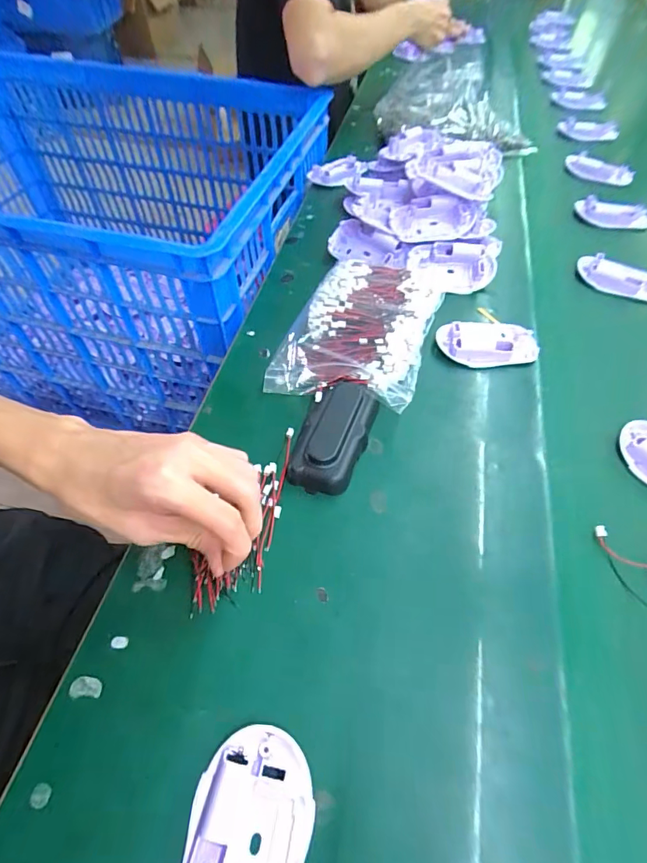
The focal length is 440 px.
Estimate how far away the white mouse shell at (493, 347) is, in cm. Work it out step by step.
Endpoints: (435, 344), (538, 346)
True size: about 10.2 cm
Size in the image = sqrt((538 - 435)^2 + (346 - 344)^2) = 103 px
Distance = focal length * true size / size in the image = 440 * 10.2 / 103 = 43.6 cm
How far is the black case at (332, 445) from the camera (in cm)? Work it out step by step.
Endpoints: (357, 382), (308, 492)
True size: about 10.0 cm
Size in the image = sqrt((357 - 308)^2 + (492 - 382)^2) = 120 px
Distance = focal length * true size / size in the image = 440 * 10.0 / 120 = 36.7 cm
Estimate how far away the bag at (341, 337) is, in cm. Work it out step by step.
Endpoints: (271, 359), (416, 383)
True size: about 14.5 cm
Size in the image = sqrt((416 - 271)^2 + (383 - 359)^2) = 147 px
Distance = focal length * true size / size in the image = 440 * 14.5 / 147 = 43.4 cm
